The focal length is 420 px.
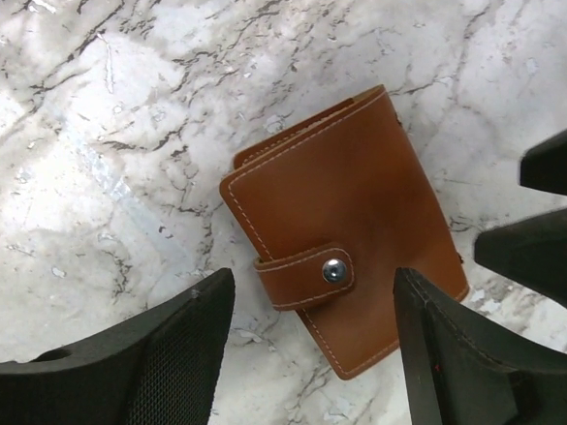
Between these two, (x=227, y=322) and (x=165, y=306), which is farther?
(x=227, y=322)

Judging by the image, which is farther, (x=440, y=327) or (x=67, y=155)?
(x=67, y=155)

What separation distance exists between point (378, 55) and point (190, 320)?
0.441 ft

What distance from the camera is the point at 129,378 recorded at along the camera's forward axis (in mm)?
75

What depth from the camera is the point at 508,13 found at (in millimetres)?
186

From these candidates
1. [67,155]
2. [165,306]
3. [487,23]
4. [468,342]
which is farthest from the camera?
[487,23]

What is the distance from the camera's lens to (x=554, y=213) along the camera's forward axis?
10.5cm

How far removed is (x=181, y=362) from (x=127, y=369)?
26 millimetres

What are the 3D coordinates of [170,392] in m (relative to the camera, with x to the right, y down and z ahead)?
(-0.024, 0.039, 0.092)

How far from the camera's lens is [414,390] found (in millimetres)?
114

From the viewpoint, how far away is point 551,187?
14.4cm

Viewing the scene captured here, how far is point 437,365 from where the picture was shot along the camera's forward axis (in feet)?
0.292

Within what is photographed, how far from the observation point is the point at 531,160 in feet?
0.465

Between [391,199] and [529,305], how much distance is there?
11.5 cm

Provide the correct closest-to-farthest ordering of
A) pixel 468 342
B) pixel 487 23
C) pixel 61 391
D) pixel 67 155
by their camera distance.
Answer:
1. pixel 61 391
2. pixel 468 342
3. pixel 67 155
4. pixel 487 23

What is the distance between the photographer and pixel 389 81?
0.180m

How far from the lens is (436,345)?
0.295 ft

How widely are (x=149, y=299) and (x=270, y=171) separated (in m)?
0.072

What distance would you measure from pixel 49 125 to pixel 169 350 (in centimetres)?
10.7

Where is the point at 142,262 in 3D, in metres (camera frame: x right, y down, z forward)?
(-0.054, 0.020, 0.172)

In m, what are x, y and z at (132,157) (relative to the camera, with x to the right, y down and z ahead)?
(-0.056, -0.021, 0.166)

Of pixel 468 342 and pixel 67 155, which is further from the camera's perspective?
pixel 67 155

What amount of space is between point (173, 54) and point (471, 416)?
152 millimetres
